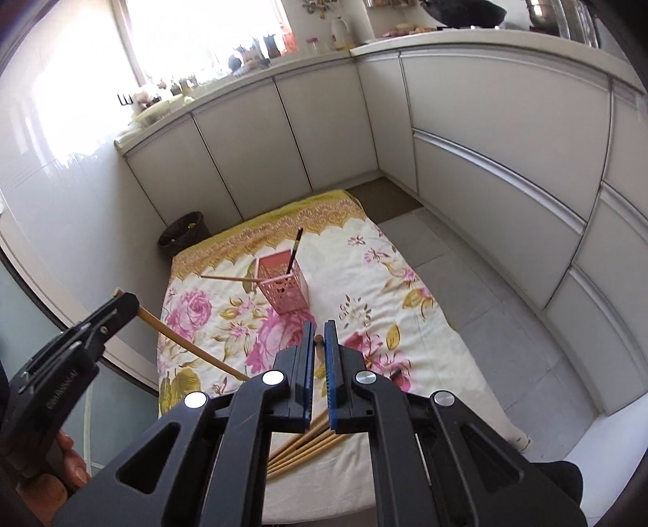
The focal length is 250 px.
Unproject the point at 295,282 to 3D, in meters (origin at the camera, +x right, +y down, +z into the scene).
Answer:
(-0.042, 0.025, 0.440)

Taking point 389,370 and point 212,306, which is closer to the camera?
point 389,370

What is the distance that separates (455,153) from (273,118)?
808 mm

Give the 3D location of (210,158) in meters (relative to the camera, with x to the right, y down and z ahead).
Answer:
(-0.520, -0.522, 1.031)

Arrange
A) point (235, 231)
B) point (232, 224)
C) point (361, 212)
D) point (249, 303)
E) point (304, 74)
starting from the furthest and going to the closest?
1. point (232, 224)
2. point (304, 74)
3. point (235, 231)
4. point (361, 212)
5. point (249, 303)

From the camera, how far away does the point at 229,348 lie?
1.540 feet

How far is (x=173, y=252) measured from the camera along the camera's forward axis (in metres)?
0.953

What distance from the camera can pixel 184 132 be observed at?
0.903 metres

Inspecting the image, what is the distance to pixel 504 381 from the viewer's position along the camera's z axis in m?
0.505

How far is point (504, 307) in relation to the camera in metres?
0.654

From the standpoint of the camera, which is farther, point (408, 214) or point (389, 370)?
point (408, 214)

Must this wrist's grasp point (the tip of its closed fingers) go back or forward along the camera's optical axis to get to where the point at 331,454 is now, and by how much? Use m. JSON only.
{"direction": "forward", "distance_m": 0.155}

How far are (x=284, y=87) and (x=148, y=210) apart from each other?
0.884 m

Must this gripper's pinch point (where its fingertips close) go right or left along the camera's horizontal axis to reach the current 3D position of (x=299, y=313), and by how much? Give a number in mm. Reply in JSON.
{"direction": "left", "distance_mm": 41}

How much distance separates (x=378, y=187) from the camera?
1.346 m

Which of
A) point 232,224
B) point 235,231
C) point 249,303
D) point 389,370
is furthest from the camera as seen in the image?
point 232,224

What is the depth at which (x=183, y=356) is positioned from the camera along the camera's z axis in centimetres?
47.7

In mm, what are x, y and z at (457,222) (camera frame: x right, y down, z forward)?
(525, -173, 839)

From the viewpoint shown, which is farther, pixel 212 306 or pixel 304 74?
pixel 304 74

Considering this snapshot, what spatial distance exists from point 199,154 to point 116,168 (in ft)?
1.386

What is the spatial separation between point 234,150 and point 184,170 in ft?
0.865

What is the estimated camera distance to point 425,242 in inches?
37.86

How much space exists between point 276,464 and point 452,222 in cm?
98.7

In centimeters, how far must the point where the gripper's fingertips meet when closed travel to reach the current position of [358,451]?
27.1

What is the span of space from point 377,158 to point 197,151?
0.952 metres

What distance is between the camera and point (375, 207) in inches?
47.69

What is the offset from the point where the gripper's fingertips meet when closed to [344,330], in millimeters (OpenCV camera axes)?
(44, 74, 303)
